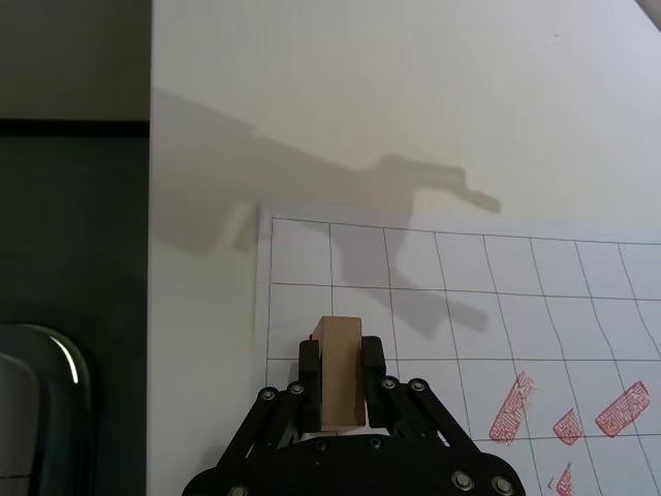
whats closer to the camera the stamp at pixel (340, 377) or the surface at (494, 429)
The stamp at pixel (340, 377) is closest.
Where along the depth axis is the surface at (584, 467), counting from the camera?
Approximately 194 millimeters.
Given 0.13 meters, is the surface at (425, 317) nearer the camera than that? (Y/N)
N
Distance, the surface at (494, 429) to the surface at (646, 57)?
It comes to 341 millimeters.
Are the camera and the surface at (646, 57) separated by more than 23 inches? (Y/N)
N
